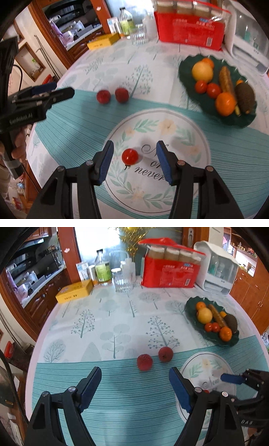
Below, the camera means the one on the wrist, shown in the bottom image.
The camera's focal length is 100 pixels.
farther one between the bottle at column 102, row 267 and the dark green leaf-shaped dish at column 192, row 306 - the bottle
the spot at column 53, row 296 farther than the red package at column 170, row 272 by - 0.772 m
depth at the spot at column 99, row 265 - 0.366 m
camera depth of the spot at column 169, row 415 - 0.157 m
